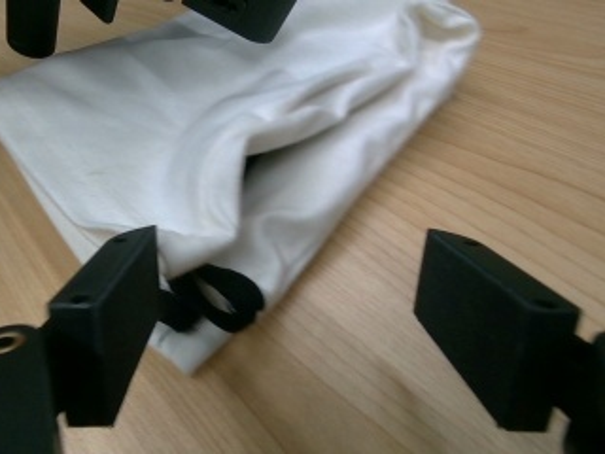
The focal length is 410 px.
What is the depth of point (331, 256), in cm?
14.5
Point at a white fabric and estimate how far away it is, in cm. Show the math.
Location: (129, 123)
Edge pixels: (51, 217), (450, 88)
Apparent size = sqrt((450 - 51)**2 + (217 - 88)**2) = 419 px
True size ~ 17.4 cm
Depth = focal length * true size / apparent size = 410 * 17.4 / 419 = 17.0 cm
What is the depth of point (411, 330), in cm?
12.4
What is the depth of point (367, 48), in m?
0.175
